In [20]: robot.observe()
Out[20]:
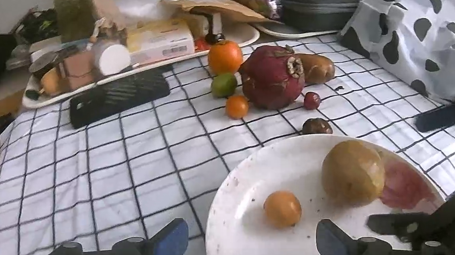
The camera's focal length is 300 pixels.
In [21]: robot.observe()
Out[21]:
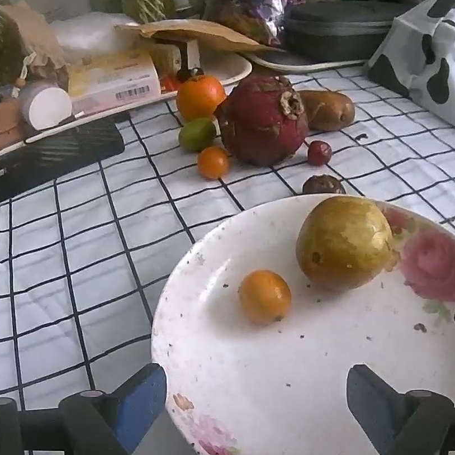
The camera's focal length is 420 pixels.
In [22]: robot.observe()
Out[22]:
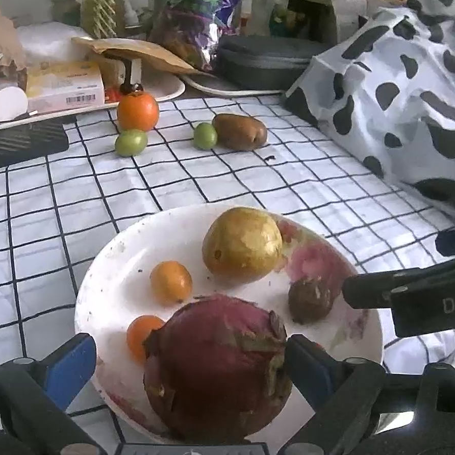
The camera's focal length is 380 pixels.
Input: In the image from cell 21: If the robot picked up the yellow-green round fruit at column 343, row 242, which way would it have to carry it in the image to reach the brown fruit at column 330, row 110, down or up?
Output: Up
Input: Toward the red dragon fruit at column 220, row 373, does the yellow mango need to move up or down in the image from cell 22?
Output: Down
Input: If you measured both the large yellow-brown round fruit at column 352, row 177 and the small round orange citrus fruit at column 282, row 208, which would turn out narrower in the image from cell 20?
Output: The small round orange citrus fruit
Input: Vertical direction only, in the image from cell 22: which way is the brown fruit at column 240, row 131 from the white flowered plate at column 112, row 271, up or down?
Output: Up
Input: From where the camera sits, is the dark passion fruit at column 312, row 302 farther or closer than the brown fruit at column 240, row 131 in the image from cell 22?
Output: Closer
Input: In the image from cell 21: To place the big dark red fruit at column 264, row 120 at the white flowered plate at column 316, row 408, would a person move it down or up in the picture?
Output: Down
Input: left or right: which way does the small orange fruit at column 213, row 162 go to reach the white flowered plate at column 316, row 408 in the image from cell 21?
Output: Right
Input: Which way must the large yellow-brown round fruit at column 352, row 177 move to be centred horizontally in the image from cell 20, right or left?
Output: Left
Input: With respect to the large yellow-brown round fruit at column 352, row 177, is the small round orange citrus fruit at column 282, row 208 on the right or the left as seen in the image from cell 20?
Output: Left
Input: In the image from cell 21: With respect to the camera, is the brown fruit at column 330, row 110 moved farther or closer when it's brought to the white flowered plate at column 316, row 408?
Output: Closer
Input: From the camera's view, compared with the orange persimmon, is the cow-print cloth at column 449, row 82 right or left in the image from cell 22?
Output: Right
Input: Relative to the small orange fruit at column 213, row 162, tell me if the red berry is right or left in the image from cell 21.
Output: Right
